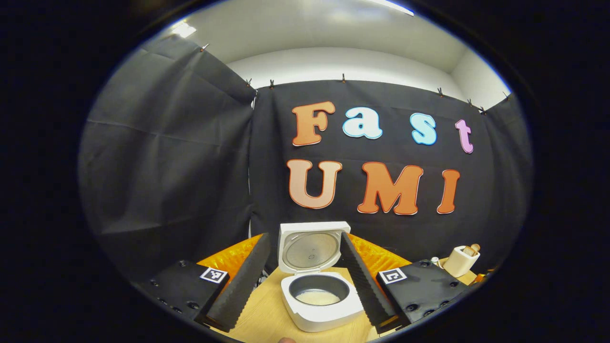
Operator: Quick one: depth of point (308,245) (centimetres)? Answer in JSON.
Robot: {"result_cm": 42.7}
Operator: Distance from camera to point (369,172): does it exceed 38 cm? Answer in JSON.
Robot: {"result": true}
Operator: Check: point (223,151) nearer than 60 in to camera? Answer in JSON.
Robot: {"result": true}
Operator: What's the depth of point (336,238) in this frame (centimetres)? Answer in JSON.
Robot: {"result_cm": 44.7}
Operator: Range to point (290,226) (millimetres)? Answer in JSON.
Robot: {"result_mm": 406}
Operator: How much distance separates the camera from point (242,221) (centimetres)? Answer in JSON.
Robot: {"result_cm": 87.4}
